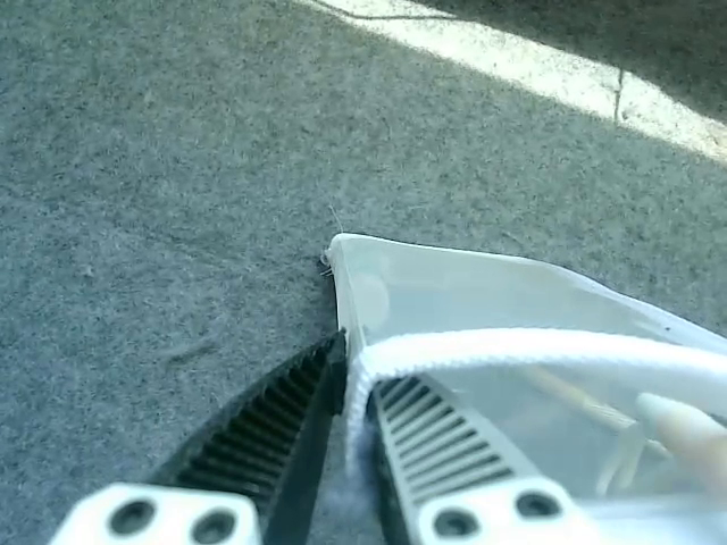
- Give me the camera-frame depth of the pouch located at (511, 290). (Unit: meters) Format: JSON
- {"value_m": 0.293}
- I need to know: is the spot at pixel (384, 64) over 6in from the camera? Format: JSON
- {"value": true}
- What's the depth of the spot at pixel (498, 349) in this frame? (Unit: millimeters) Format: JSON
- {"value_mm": 111}
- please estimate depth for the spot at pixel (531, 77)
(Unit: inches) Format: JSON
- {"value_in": 13.3}
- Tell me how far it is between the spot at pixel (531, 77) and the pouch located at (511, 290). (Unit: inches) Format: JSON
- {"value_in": 5.8}
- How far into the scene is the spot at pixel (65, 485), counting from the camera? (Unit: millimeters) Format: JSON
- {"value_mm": 275}
